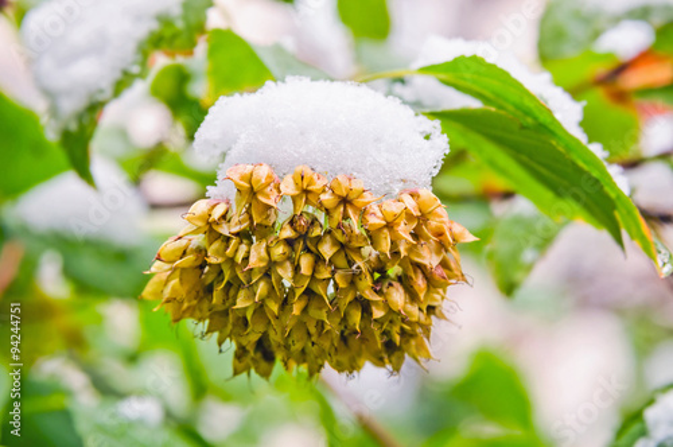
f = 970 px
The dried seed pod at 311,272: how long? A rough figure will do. 4 centimeters
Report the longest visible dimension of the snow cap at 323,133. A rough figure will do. 4 centimeters
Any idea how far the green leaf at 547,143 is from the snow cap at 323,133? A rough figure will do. 4 centimeters
